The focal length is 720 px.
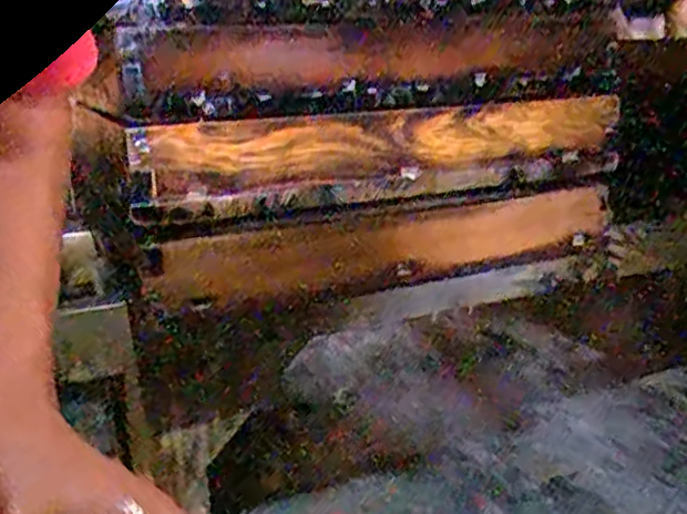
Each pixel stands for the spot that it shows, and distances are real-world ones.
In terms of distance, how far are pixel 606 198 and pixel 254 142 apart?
450mm

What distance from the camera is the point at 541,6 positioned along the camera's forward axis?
767 millimetres

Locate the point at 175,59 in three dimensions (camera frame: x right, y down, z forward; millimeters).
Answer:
(-146, -172, 628)

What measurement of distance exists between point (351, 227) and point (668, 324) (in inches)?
18.44

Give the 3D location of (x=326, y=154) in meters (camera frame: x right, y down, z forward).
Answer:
(-0.017, -0.100, 0.703)

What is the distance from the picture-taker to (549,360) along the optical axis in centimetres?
101.4

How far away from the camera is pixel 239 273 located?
27.07 inches

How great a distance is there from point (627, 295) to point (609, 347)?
8.0 cm

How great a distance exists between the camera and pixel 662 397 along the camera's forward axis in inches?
37.70

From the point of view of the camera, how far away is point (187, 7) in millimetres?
621

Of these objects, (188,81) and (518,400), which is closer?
(188,81)

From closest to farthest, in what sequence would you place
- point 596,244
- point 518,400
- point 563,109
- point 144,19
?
1. point 144,19
2. point 563,109
3. point 596,244
4. point 518,400

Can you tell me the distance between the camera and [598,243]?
0.912 meters

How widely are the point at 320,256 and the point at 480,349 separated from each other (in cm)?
37.0

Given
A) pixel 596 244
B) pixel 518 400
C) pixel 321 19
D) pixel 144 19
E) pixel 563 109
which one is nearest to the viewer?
pixel 144 19

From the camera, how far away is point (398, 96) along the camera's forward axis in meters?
0.716

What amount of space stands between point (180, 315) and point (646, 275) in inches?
23.36

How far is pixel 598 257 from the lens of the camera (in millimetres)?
927

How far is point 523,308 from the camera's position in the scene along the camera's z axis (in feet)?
3.305

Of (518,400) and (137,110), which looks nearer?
(137,110)

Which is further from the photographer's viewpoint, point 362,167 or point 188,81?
point 362,167

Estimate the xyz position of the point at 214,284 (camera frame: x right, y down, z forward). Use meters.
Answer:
(-0.122, 0.026, 0.678)

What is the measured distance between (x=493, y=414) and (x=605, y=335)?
0.620 ft
